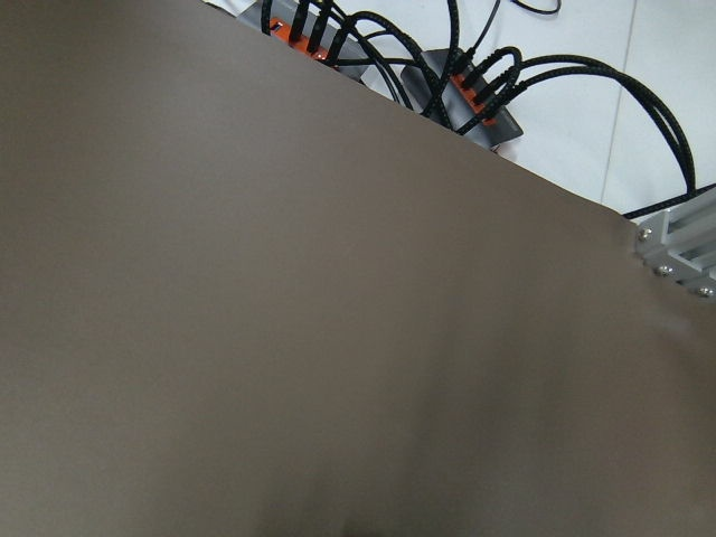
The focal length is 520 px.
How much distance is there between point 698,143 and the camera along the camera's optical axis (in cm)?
52.1

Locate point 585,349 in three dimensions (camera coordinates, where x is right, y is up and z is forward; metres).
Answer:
(0.135, -0.046, 0.309)

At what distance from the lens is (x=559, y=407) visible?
291 mm

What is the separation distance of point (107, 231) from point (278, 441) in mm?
128

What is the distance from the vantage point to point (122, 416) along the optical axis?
8.83 inches

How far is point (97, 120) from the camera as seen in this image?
266 millimetres

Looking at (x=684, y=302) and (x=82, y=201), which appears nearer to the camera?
(x=82, y=201)

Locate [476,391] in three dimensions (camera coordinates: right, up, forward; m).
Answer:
(0.063, -0.064, 0.279)

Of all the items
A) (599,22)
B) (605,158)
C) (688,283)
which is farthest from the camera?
(599,22)

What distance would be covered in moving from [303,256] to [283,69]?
0.119 meters

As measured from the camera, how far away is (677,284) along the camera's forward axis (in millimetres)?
341

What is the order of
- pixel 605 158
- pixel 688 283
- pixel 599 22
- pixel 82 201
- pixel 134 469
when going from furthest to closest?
pixel 599 22 > pixel 605 158 > pixel 688 283 > pixel 82 201 > pixel 134 469

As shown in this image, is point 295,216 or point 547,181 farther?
point 547,181

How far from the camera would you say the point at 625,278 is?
0.336 metres

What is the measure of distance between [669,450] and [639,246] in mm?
126

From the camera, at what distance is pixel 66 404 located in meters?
0.220

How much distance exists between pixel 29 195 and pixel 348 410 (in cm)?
18.2

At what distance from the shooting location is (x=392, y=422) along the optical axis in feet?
0.852

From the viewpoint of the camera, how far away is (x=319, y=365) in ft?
0.846

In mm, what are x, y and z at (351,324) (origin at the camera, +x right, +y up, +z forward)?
(-3, -28, 270)

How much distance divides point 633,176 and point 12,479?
19.90 inches

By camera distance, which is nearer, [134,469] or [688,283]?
[134,469]

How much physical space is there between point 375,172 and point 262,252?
85 mm
